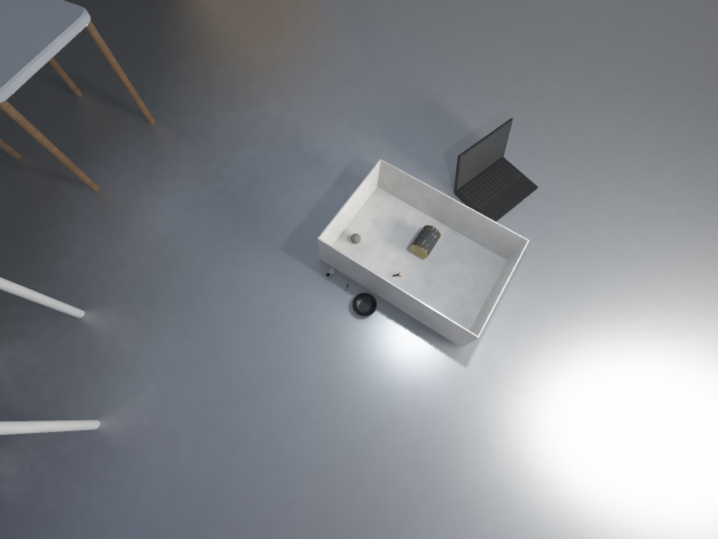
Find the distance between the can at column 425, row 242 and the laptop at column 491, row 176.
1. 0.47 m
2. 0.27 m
1
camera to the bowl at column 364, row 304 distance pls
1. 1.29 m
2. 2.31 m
1
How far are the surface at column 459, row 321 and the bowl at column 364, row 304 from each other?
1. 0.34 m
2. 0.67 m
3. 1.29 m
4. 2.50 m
1
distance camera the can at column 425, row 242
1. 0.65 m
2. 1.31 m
2
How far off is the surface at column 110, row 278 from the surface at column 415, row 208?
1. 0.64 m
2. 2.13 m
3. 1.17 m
3
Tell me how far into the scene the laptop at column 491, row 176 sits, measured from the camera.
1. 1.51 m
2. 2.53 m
1
